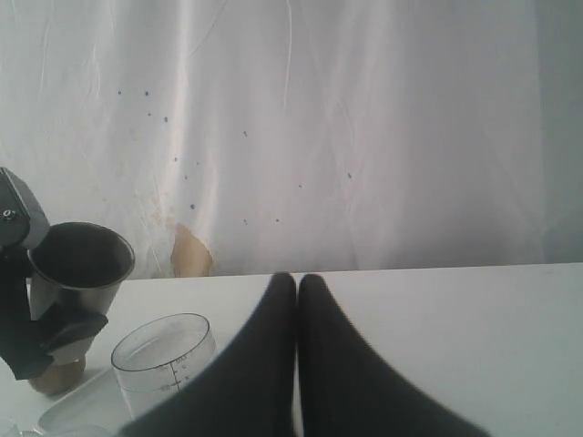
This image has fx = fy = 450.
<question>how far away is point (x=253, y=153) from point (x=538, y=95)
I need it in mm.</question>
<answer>494 mm</answer>
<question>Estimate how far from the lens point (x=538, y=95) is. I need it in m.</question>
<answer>0.72 m</answer>
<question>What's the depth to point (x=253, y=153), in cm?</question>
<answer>87 cm</answer>
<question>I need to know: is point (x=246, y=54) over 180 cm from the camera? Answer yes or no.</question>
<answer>no</answer>
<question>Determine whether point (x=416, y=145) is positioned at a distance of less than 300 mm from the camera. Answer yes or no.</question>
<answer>no</answer>
